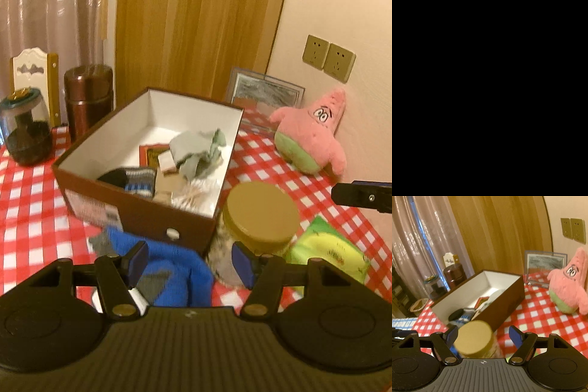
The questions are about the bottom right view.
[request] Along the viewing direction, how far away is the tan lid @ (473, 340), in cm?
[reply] 22.5 cm
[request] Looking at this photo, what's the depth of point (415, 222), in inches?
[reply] 44.0 in
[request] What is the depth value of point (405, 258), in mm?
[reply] 1473 mm
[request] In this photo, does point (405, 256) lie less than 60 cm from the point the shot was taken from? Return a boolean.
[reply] false
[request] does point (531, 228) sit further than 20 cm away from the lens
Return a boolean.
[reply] true
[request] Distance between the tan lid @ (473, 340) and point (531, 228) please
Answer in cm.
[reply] 59.4 cm
